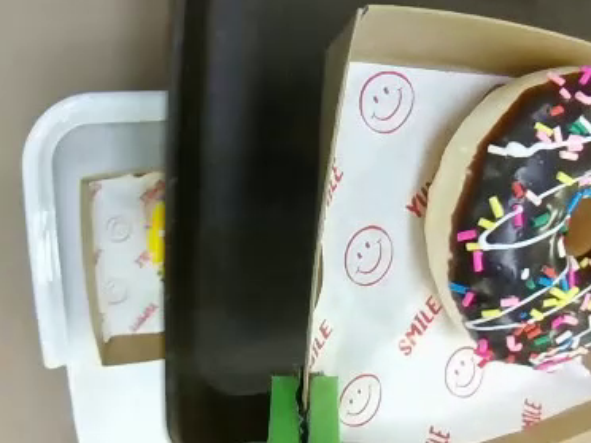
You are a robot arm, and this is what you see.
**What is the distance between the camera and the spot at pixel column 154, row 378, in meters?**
Somewhere near 0.415 m.

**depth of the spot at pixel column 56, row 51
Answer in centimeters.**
34.4 cm.

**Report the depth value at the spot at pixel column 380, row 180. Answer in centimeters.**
Depth: 16.4 cm.

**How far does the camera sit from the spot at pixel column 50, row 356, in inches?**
Somewhere near 14.1 in.

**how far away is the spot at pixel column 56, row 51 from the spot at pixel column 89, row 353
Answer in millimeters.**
Close to 207 mm.

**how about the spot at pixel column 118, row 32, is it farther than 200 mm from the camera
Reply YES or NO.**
YES

